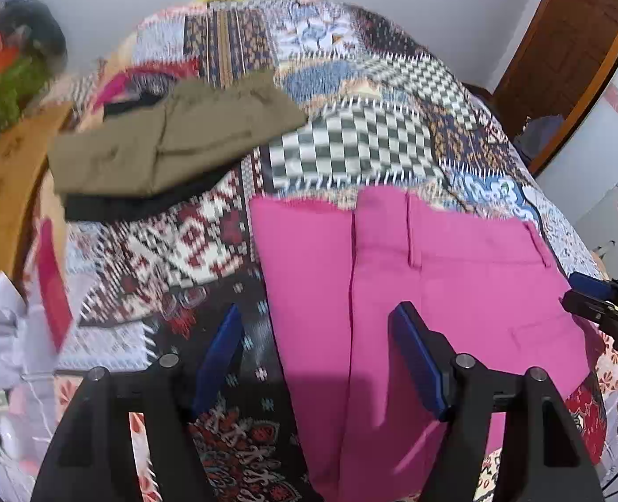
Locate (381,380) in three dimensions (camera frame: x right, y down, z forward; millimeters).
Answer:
(31, 57, 107)

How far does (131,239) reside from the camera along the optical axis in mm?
253

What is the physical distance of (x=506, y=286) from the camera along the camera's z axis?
0.149m

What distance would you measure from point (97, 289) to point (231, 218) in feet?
0.551

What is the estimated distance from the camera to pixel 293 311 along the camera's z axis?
129mm

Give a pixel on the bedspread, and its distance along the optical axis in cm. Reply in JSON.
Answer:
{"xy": [351, 147], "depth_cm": 25.3}

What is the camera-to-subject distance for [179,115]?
306 mm

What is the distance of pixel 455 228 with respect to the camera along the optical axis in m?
0.165

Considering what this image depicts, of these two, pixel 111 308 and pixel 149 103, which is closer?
pixel 111 308

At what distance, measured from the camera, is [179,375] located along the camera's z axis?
68 mm

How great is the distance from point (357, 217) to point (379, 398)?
9.9cm

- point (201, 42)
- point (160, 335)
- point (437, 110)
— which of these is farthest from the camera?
point (201, 42)

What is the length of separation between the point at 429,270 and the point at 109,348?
253 mm

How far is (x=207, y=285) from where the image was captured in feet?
0.564

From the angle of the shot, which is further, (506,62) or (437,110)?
(506,62)

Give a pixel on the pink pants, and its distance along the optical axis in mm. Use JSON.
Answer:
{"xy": [426, 288], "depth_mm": 134}

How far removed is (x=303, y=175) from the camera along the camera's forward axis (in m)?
0.243

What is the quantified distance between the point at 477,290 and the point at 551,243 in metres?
0.297

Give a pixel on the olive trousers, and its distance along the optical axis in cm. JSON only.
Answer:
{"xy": [170, 147], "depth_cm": 27.5}

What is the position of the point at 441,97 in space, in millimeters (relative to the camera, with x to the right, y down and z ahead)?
(255, -293, 417)
